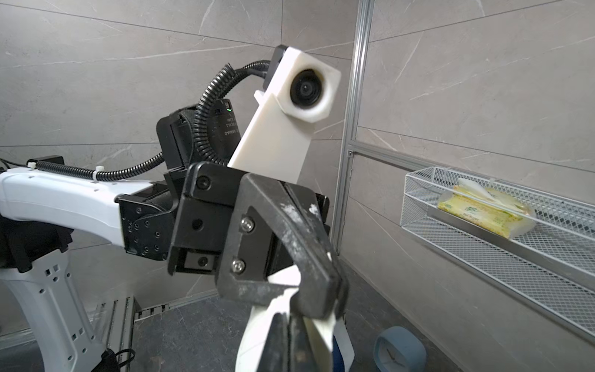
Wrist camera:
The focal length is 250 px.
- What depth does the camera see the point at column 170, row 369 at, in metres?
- 0.546 m
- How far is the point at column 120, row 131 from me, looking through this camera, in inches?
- 23.4 in
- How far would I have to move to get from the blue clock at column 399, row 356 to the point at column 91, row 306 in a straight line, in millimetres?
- 796 mm
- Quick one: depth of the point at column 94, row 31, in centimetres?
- 52.2 cm
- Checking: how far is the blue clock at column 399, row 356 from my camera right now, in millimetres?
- 533 mm
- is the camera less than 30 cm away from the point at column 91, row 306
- no
